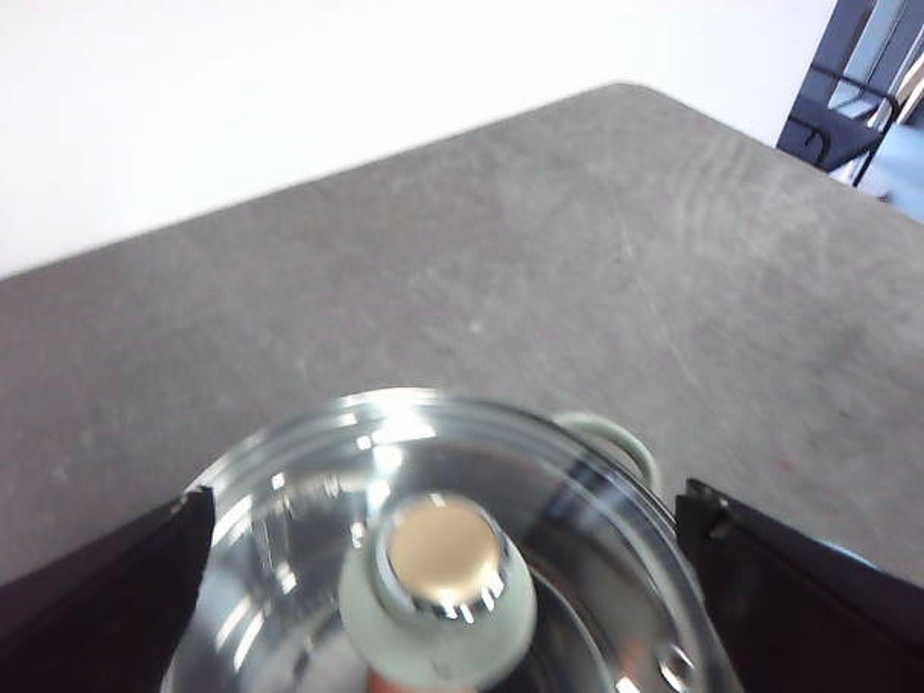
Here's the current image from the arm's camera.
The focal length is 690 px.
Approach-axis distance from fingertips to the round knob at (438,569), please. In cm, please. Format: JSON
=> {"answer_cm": 8.1}
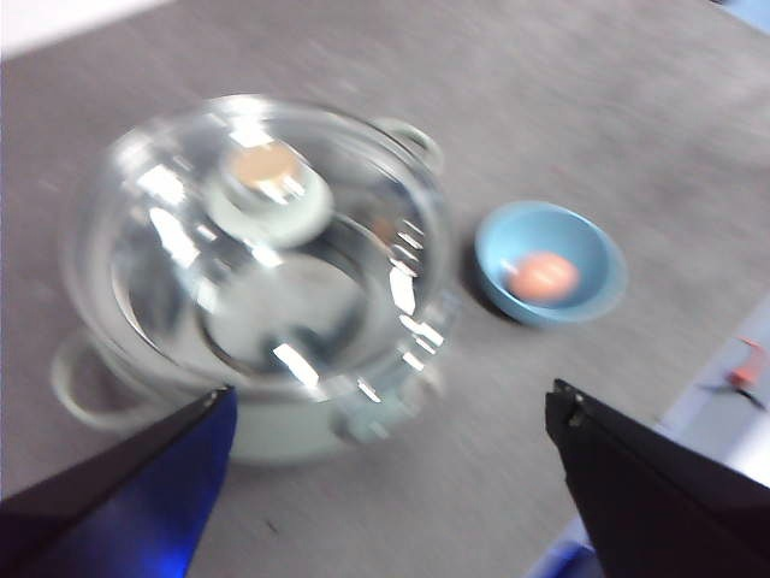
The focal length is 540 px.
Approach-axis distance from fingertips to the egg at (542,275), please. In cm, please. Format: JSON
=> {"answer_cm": 33.0}
